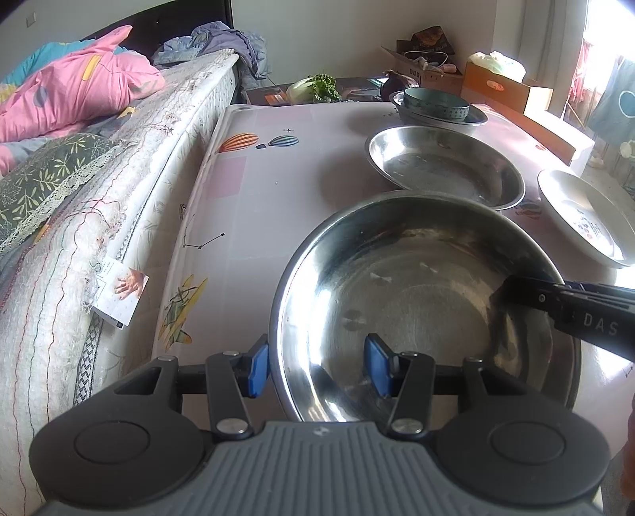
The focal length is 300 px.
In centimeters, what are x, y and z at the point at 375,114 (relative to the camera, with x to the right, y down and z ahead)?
(10.2, -27.7, 47.1)

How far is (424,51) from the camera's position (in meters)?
1.283

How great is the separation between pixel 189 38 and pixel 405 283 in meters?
1.681

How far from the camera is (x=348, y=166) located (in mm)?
349

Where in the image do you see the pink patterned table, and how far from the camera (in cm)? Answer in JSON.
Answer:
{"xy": [278, 187], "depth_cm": 32.4}

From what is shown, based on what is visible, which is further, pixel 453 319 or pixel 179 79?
pixel 179 79

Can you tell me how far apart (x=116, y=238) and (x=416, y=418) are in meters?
0.313

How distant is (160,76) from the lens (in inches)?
24.62

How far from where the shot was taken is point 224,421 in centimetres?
6.1

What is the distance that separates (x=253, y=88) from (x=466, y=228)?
5.434 ft

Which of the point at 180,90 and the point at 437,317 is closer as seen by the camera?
the point at 437,317

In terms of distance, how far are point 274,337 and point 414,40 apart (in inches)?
79.15

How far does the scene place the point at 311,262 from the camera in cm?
16.6

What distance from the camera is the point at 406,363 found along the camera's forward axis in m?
0.099

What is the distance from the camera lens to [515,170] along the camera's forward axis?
0.290m

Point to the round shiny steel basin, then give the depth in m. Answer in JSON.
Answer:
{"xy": [421, 302], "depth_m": 0.178}

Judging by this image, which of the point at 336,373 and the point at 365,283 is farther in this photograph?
the point at 365,283

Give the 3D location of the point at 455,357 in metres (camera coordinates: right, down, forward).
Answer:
(0.082, 0.052, 0.159)

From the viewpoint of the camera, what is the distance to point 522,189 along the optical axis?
0.261 m
